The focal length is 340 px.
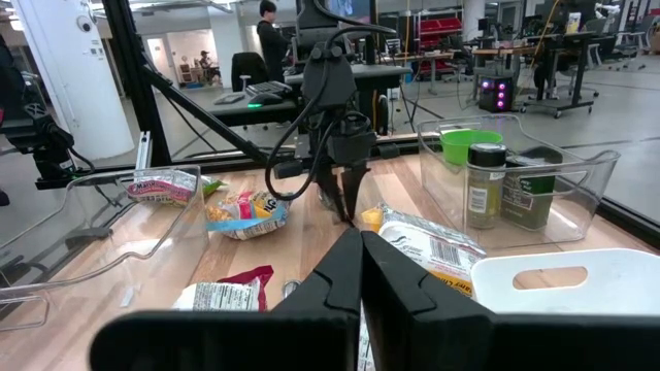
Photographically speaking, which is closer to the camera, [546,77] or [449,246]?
[449,246]

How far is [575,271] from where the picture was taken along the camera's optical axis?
355 millimetres

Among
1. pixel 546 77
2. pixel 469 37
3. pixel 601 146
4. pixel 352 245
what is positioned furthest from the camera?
pixel 469 37

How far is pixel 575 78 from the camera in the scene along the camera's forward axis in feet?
13.952

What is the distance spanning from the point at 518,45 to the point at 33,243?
5101 millimetres

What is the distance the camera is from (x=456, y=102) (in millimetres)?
5199

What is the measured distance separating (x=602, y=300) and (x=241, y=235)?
372 millimetres

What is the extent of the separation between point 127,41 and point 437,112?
4.704 meters

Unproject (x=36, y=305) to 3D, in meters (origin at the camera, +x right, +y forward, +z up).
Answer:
(-0.332, 0.378, -0.133)

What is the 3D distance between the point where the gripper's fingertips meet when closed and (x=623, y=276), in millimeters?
258

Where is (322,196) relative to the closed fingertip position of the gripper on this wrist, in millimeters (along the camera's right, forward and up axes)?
(-25, 440, 5)

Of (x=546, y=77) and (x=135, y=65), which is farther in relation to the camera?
(x=546, y=77)

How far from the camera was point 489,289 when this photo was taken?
0.840ft

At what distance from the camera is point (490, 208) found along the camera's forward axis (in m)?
0.399

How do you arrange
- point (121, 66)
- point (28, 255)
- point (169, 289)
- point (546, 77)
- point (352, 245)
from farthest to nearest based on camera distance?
point (546, 77)
point (121, 66)
point (28, 255)
point (169, 289)
point (352, 245)

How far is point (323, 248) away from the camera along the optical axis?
0.437 m

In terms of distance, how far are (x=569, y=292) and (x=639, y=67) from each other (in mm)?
6862

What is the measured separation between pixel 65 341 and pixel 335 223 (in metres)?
0.330

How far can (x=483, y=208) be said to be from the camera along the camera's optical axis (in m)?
0.403

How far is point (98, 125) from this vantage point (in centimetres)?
370.6

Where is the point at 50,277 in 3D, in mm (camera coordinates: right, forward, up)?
(-360, 429, -115)

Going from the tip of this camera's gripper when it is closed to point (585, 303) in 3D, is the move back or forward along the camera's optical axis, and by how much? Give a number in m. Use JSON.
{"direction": "forward", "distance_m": 0.150}

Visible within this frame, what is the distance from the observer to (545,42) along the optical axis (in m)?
3.969

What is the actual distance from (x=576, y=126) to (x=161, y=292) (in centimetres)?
461.1

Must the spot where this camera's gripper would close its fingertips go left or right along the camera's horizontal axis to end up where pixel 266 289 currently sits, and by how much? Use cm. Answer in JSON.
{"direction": "left", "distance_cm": 8.1}

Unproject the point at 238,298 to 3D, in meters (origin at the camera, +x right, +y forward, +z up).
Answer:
(-0.077, 0.281, -0.092)

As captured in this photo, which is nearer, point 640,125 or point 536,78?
point 640,125
